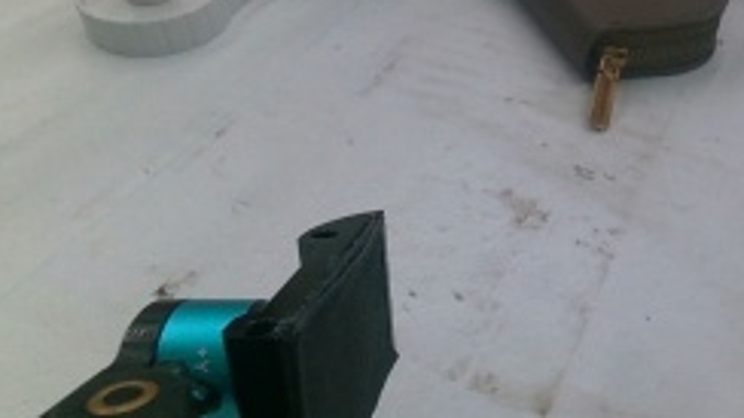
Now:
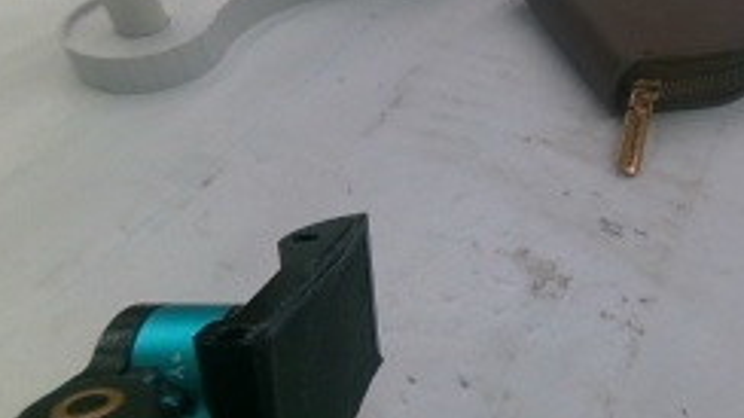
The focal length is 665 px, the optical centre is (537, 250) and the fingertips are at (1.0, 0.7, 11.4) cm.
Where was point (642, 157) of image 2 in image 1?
[611, 115]
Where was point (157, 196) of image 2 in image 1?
[175, 144]
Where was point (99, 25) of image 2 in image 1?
out of view
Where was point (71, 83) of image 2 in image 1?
[86, 47]
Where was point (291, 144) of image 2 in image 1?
[295, 102]
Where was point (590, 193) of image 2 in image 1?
[565, 144]
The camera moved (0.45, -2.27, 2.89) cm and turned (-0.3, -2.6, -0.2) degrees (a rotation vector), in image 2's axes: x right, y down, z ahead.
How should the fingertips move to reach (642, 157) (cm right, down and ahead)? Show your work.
Match in image 1: (611, 115)
Lens distortion: small
Corrected for the turn = (611, 115) rotated by (0.3, 2.6, 0.2) degrees = (642, 111)
Disparity in y = 111 - 157 = -46 px
Pixels from centre = 111 - 250 = -139 px
Depth = (focal length * move down - pixels from centre * move ahead) / disparity = (665 * (-2.27) - (-139) * 2.89) / (-46) = (-1509.55 - (-401.71)) / (-46) = -1107.84 / (-46) = 24.1 cm
Right of the camera = (x - centre x) * depth / focal length = (642 - 537) * 24.1 / 665 = 3.8 cm
Down from the camera = (y - centre y) * depth / focal length = (157 - 250) * 24.1 / 665 = -3.4 cm
From the fingertips = (right, down, depth) - fingertips = (3.8, -3.4, 24.1) - (1.0, 0.7, 11.4) = (2.8, -4.1, 12.7) cm
Would the fingertips close on that exact spot? no
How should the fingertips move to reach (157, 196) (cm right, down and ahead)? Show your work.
Match in image 1: (175, 144)
Lens distortion: small
Corrected for the turn = (175, 144) rotated by (0.3, 2.6, 0.2) degrees = (213, 142)
Disparity in x = 213 - 157 = 56 px
Pixels from centre = 213 - 537 = -324 px
Depth = (focal length * move right - pixels from centre * move ahead) / disparity = (665 * 0.45 - (-324) * 2.89) / 56 = (299.25 - (-936.36)) / 56 = 1235.61 / 56 = 22.1 cm
Right of the camera: about -12.8 cm
Down from the camera: about -1.8 cm
From the fingertips = (right, down, depth) - fingertips = (-12.8, -1.8, 22.1) - (1.0, 0.7, 11.4) = (-13.8, -2.5, 10.7) cm
Would the fingertips close on that exact spot? no
